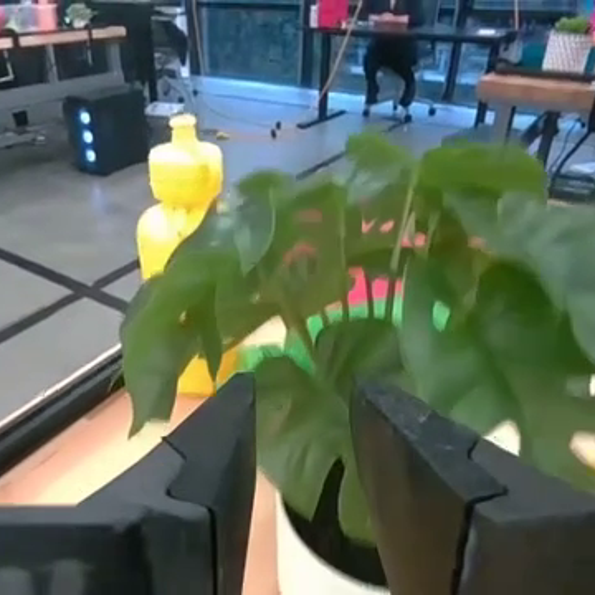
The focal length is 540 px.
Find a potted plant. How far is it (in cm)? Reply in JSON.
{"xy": [571, 42], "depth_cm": 170.0}
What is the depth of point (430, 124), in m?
4.000
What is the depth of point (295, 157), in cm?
373.7
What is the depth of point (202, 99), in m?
5.088
